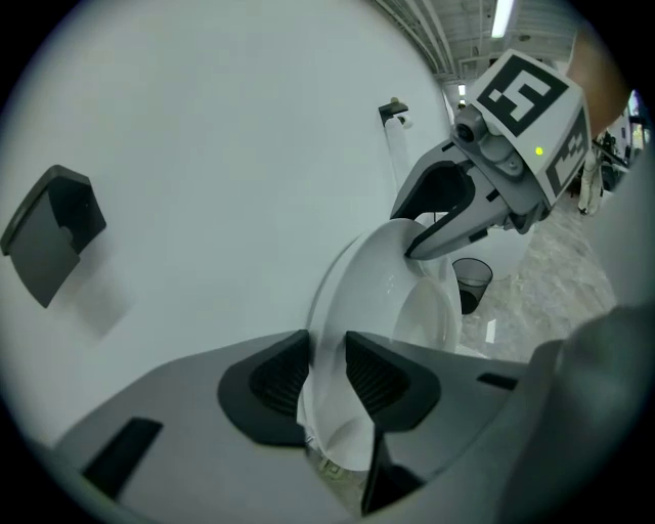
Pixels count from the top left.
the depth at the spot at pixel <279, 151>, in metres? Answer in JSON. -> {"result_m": 0.300}
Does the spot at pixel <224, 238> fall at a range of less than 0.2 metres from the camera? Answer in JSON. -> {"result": false}
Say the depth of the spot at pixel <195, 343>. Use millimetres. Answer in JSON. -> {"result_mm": 221}
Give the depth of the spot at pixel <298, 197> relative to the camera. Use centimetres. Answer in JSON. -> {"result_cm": 35.3}
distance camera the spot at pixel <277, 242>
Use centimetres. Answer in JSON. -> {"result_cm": 33.0}
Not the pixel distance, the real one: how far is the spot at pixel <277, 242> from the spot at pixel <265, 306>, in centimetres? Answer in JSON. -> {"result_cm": 14.6}
